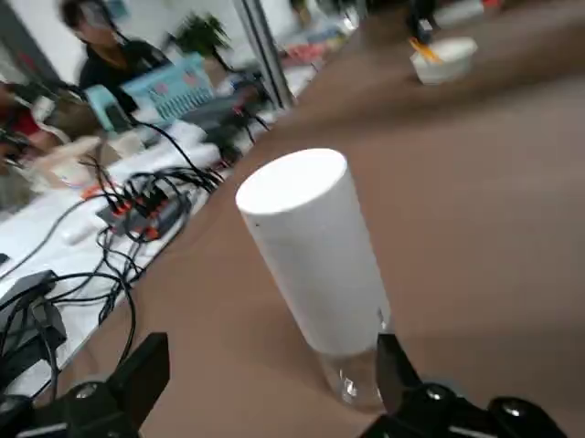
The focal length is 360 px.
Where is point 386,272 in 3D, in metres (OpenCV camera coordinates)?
(0.090, 0.047, 0.345)

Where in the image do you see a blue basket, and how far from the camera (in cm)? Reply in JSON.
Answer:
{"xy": [169, 89], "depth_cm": 118.2}

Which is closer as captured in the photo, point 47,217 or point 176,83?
point 47,217

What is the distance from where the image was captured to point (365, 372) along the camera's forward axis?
217 mm

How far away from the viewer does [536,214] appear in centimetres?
34.0

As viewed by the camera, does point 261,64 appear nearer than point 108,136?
Yes

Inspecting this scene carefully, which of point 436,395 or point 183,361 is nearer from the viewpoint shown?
point 436,395

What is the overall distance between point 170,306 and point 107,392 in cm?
33.8

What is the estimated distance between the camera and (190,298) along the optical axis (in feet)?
1.36

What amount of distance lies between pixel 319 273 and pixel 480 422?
8.8cm

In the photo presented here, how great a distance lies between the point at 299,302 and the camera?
0.18 meters

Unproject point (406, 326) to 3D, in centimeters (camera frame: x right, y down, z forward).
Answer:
(9.1, 8.3, 28.8)

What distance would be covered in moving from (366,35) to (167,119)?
85.1cm

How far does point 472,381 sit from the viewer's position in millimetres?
237

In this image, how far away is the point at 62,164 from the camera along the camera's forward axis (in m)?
0.91

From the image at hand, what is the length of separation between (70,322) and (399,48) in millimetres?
1073

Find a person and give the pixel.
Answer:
(120, 68)

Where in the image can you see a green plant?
[203,35]

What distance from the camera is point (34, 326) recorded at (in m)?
0.42

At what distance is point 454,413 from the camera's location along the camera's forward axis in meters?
0.09
